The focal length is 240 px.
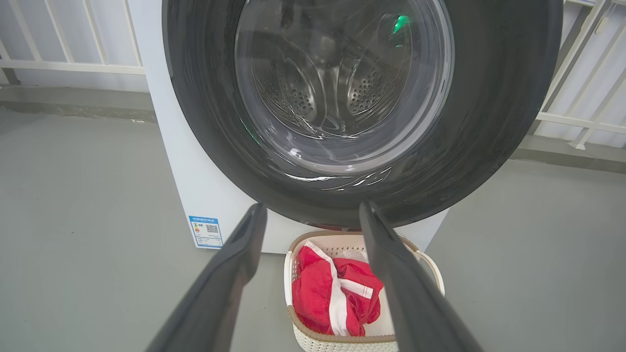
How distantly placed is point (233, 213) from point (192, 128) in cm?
22.9

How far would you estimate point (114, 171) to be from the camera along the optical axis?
3.044ft

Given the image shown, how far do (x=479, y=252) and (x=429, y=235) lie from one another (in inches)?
12.21

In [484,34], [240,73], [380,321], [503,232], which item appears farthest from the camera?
[503,232]

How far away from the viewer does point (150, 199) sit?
82.5 centimetres

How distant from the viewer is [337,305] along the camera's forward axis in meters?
0.425

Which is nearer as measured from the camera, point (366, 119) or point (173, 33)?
point (173, 33)

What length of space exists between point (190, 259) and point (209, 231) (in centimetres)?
11.9

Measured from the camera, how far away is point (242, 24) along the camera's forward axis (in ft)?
1.177

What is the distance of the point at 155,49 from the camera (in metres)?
0.368

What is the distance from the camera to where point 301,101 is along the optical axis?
45.4 cm

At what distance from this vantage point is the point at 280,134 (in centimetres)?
46.3

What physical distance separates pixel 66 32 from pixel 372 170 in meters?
1.672

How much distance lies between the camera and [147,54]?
0.373m

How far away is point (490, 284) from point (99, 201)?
1.276 m

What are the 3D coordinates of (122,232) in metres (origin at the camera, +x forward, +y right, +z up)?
(0.699, -0.581, -0.132)

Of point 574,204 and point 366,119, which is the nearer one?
point 366,119

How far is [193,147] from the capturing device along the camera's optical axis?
46.5 cm

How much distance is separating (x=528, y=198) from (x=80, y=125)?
223.9 cm

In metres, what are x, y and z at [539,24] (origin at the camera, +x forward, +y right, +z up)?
(0.240, 0.242, 0.179)

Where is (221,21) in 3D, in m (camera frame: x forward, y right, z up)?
(0.333, -0.134, 0.242)

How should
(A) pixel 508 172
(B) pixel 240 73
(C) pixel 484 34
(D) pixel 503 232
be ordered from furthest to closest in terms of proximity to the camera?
(A) pixel 508 172
(D) pixel 503 232
(B) pixel 240 73
(C) pixel 484 34

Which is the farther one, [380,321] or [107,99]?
[107,99]
